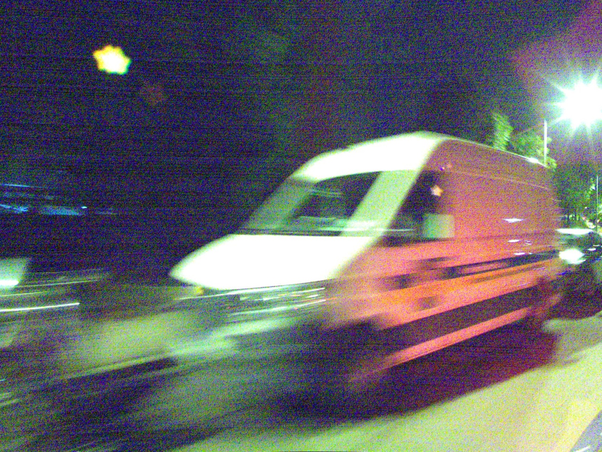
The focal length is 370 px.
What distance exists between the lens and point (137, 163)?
20.4ft

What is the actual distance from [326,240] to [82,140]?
213 inches

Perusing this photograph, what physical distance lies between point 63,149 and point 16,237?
13869mm

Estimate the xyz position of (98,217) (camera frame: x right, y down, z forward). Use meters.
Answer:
(-3.75, -0.15, 7.11)

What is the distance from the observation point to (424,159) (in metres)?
3.72

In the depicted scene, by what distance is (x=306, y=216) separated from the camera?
416 cm

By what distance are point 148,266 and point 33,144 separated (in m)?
3.06

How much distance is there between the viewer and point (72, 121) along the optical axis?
6484 mm

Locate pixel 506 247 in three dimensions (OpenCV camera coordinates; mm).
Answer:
(2539, 253, 4496)

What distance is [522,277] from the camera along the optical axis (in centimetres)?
476

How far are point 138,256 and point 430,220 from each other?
838cm

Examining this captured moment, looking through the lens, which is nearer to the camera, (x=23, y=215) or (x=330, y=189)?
(x=330, y=189)

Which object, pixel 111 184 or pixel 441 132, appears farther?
pixel 111 184

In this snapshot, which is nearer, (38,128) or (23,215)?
(38,128)

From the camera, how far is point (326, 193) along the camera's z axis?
15.0ft

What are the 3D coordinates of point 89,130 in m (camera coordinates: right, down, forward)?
(-3.30, -1.44, 6.00)

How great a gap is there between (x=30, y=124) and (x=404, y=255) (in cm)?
687

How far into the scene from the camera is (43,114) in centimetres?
697

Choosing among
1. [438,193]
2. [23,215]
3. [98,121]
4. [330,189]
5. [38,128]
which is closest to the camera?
[438,193]

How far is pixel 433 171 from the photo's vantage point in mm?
3880

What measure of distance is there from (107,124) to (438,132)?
4817mm

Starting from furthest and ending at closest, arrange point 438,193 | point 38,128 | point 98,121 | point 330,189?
point 38,128, point 98,121, point 330,189, point 438,193

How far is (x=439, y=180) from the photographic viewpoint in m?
3.97
